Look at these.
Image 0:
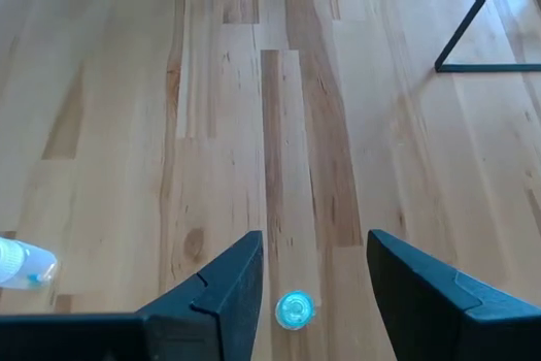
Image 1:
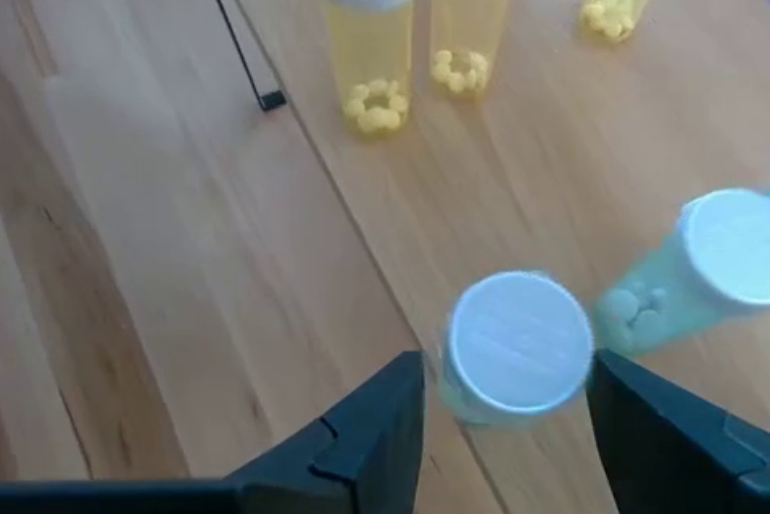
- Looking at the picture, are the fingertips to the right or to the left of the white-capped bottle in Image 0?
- right
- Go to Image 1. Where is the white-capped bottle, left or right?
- right
